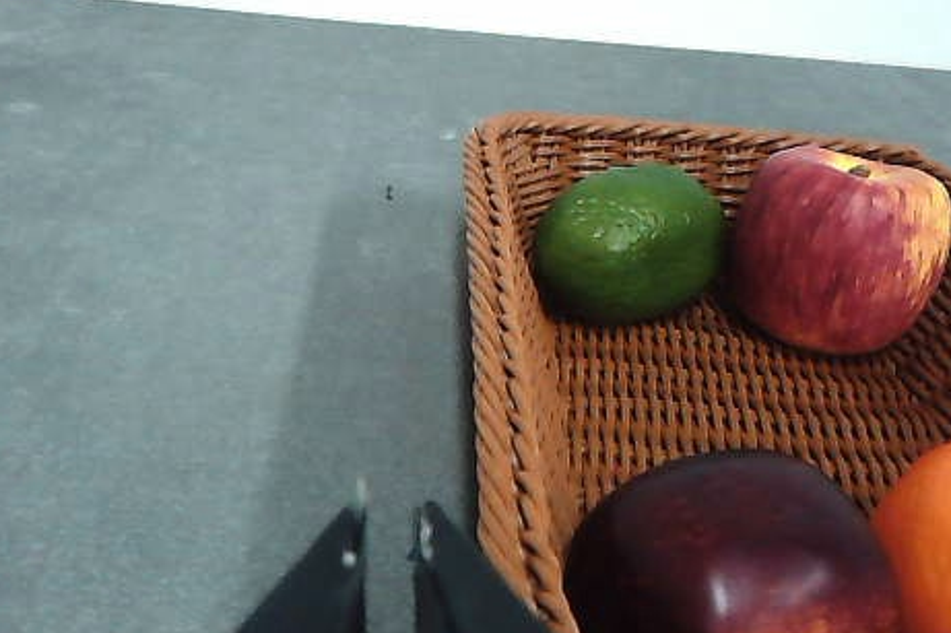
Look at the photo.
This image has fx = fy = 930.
Calculate the distance from the grey table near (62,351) to the dark green rounded fruit near (630,242).
=> 209mm.
Calculate the distance from the red-yellow apple near (836,246) to the dark red glossy fruit near (733,582).
=> 171mm.
Let's figure out how wide the dark green rounded fruit near (630,242) is.
=> 68mm.
What is the depth value of the red-yellow apple?
=> 318mm.
Which has the larger distance to the camera, the dark green rounded fruit near (630,242) or the dark red glossy fruit near (733,582)?
=> The dark green rounded fruit.
